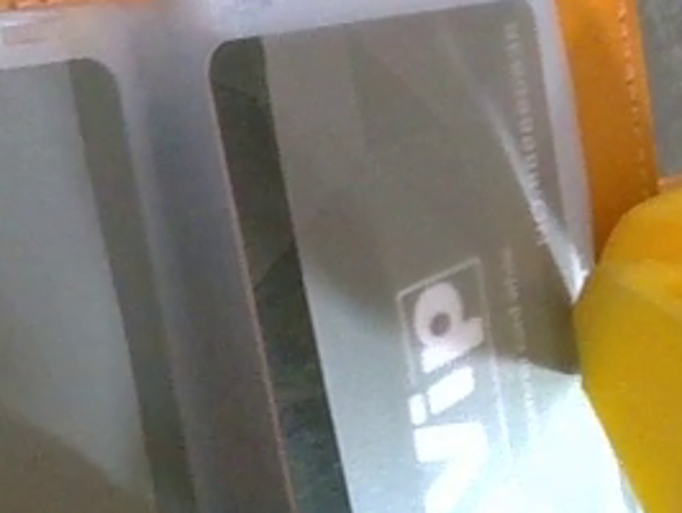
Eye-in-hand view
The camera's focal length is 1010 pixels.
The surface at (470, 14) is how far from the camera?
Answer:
roughly 0.113 meters
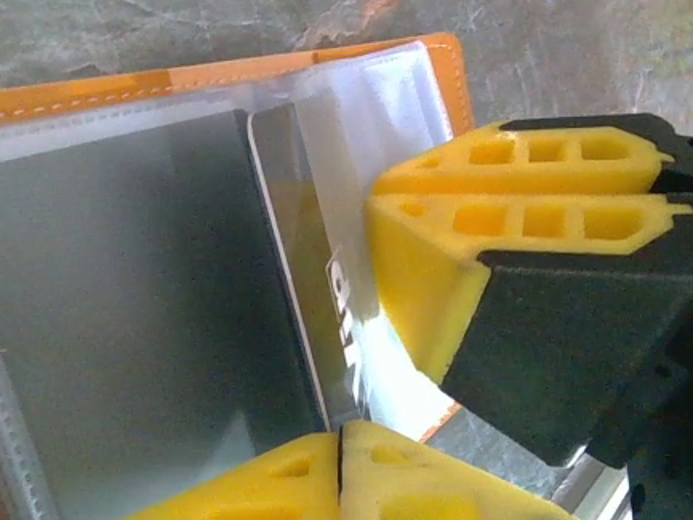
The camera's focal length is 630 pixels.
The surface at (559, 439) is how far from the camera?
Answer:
roughly 0.132 meters
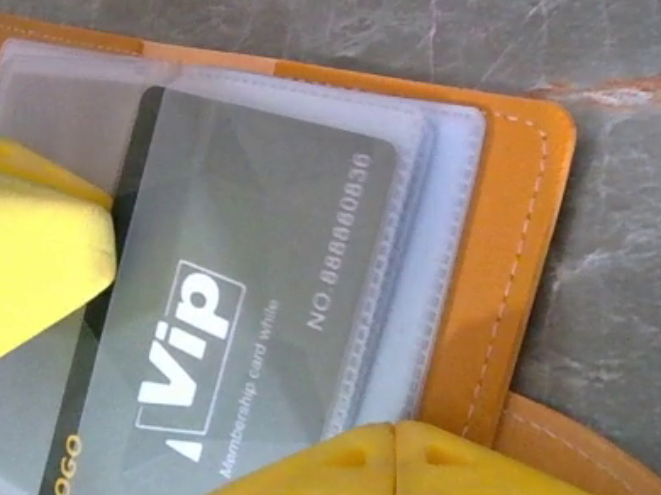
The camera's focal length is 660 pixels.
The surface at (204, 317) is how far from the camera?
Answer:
roughly 0.112 meters
